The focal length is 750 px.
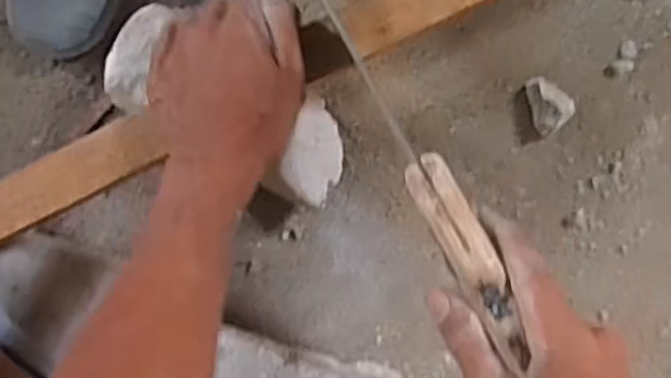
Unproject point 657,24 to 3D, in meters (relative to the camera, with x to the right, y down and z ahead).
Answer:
(0.242, -0.124, 0.586)

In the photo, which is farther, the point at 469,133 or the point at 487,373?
the point at 469,133

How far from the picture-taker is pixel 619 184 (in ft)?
1.96

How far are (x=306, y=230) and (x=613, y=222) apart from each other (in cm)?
24.1

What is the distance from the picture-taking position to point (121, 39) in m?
0.55

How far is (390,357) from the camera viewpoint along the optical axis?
0.61m

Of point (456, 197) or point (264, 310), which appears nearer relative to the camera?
point (456, 197)

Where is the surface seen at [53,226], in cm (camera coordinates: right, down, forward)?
(-23.7, 3.2, 61.8)

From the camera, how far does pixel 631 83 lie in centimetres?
58.9

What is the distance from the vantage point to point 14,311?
21.31 inches

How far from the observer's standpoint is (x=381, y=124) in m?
0.60

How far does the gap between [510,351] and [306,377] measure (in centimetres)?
20.5

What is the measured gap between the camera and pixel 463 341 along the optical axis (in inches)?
14.83

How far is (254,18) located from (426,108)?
0.655 ft

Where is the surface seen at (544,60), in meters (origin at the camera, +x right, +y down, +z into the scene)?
(0.160, -0.099, 0.591)

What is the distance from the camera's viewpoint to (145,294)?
0.32 metres

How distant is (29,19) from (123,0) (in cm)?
7.6

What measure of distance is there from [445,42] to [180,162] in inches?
10.67

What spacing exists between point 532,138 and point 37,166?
36.8 cm

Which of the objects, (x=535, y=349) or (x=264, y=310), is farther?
(x=264, y=310)

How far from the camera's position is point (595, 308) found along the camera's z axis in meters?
0.60
